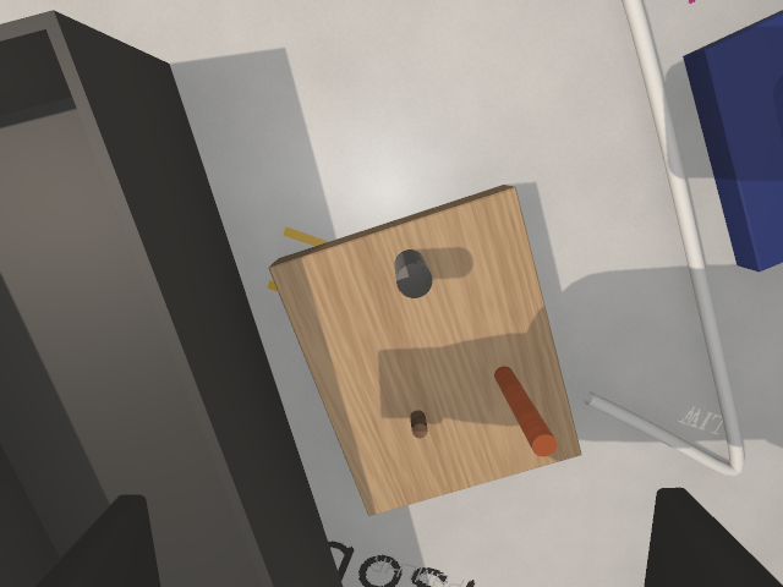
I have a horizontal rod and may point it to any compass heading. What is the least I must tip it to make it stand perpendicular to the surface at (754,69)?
90 degrees.
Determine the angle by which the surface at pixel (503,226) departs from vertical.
90 degrees.
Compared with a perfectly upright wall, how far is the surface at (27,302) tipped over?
90 degrees.
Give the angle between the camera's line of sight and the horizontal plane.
74 degrees.
